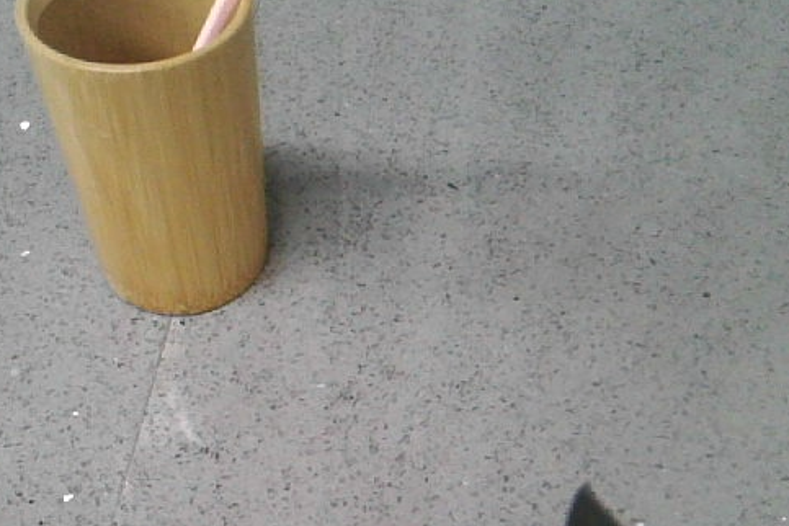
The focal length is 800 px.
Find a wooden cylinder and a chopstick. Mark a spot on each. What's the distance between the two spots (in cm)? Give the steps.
Wooden cylinder: pixel (157, 121), depth ≈ 27.7 cm
Chopstick: pixel (209, 31), depth ≈ 28.9 cm
Gap across the image ≈ 3.9 cm
Depth gap = 28.9 - 27.7 = 1.2 cm
Straight-line distance = sqrt(gap across the image^2 + depth gap^2) = sqrt(3.9^2 + 1.2^2) = 4.1 cm
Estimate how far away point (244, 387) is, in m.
0.346
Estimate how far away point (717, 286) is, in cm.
36.5
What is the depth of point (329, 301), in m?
0.370
